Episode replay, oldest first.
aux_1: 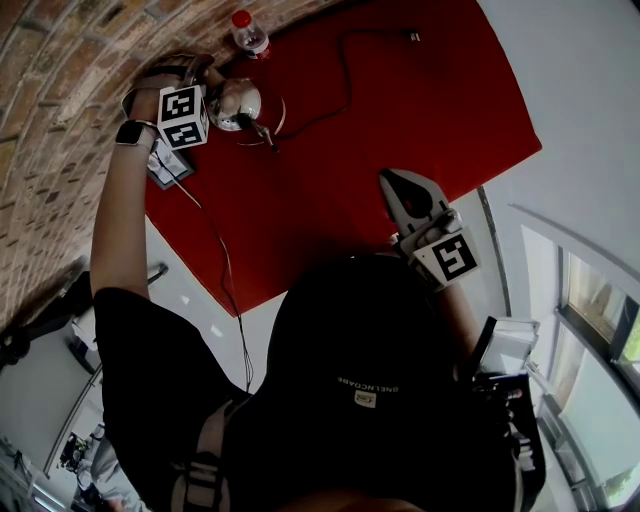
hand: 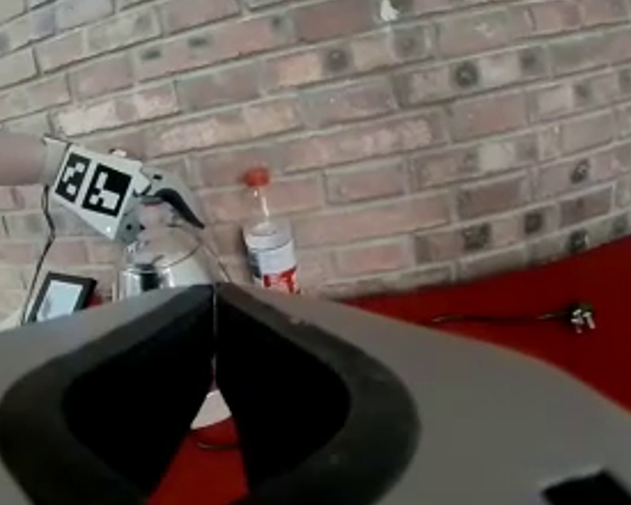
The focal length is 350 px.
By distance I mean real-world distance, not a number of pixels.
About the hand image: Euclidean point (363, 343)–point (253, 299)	1.4 inches
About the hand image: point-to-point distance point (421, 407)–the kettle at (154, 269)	13.0 inches
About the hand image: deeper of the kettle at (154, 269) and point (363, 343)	the kettle at (154, 269)
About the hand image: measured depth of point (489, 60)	16.5 inches
